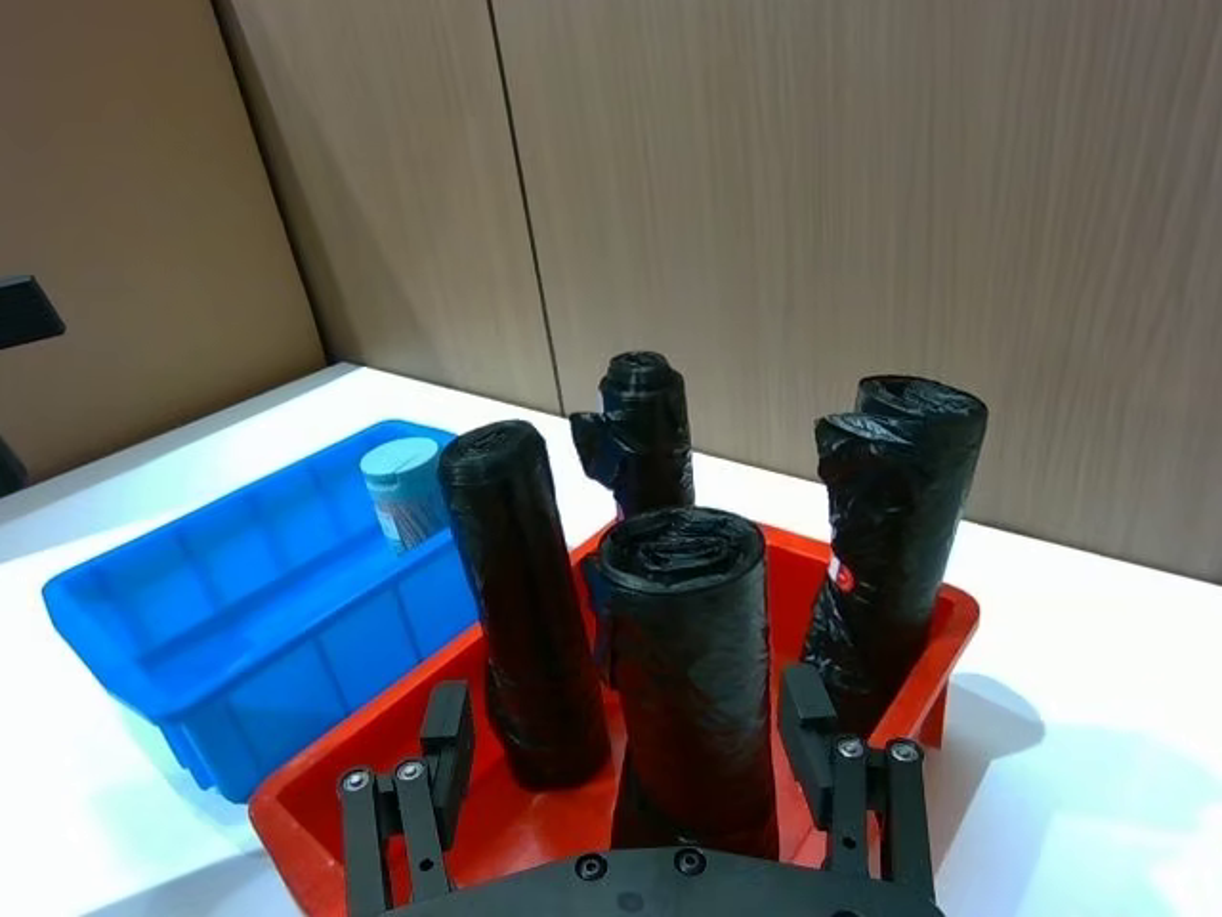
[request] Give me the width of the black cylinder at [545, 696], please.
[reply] ~3.8 cm
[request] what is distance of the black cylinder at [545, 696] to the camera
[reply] ~30.6 cm
